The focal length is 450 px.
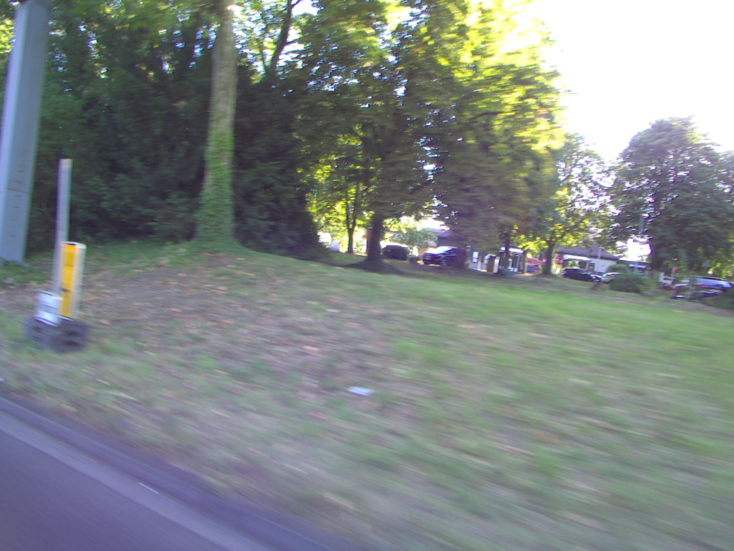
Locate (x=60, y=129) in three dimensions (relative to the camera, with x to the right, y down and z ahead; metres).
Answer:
(-8.02, -3.67, 12.37)

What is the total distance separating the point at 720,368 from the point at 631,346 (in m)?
0.97

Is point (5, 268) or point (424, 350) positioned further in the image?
point (5, 268)

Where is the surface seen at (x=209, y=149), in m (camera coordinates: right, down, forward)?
(-3.45, -2.64, 10.19)

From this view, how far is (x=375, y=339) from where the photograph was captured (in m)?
6.08

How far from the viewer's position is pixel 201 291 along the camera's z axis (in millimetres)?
8315

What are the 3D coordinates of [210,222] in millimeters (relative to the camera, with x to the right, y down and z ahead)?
(-3486, -1132, 10342)

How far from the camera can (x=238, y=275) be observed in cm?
928

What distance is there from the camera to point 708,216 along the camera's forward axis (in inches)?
1401

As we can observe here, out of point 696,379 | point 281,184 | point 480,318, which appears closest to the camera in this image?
point 696,379

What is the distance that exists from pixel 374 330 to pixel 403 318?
75 centimetres

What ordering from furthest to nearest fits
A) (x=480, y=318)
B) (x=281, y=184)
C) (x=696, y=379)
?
(x=281, y=184), (x=480, y=318), (x=696, y=379)

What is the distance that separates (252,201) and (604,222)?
131ft

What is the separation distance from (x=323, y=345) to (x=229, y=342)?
1.22 meters

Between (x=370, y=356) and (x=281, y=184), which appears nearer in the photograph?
(x=370, y=356)

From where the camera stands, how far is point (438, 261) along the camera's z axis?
30766 millimetres

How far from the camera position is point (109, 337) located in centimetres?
619

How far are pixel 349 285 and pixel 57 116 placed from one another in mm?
9183

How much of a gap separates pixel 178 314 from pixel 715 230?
134 feet

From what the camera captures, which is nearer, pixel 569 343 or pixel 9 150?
pixel 569 343

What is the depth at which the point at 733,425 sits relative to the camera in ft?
12.6

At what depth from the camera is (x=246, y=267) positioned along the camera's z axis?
32.0 feet

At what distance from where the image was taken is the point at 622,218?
35.6 m
